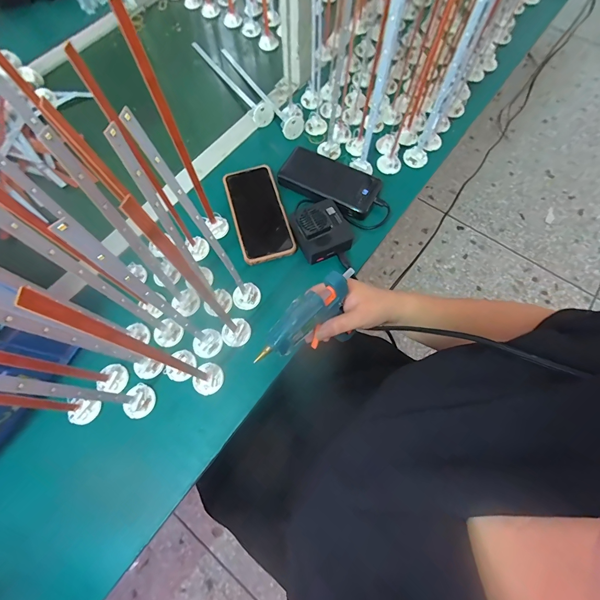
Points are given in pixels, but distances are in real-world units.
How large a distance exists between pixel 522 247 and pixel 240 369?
1325 mm

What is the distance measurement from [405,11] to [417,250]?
0.79m

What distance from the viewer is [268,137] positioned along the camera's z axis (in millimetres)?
558

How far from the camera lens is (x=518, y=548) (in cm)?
16.6

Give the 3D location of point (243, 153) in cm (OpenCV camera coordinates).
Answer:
(-9.7, -25.1, 54.4)

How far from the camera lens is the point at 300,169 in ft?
1.67

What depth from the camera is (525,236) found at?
1300mm

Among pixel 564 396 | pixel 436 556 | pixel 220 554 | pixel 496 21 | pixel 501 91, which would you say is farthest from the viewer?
pixel 501 91

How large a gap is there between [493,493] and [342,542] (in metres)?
0.10

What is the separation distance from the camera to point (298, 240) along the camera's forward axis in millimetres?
481

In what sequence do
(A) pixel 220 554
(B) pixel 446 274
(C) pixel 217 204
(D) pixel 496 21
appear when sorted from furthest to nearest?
(B) pixel 446 274 > (A) pixel 220 554 > (D) pixel 496 21 > (C) pixel 217 204

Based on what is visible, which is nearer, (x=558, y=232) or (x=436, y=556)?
(x=436, y=556)

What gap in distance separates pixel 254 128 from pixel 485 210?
1.17m

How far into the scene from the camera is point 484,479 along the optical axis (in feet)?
0.65

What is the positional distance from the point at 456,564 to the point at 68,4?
3.698 feet

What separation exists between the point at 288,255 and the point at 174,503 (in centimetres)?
34.4

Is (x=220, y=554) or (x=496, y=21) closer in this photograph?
(x=496, y=21)

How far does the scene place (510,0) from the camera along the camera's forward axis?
62.1 centimetres

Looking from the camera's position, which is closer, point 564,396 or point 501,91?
point 564,396

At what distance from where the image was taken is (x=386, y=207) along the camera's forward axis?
50.1cm

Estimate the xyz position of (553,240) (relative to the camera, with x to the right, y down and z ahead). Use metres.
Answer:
(1.012, -0.243, 1.293)

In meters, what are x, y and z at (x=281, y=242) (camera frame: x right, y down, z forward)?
(-0.028, -0.087, 0.477)

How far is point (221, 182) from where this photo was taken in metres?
0.51
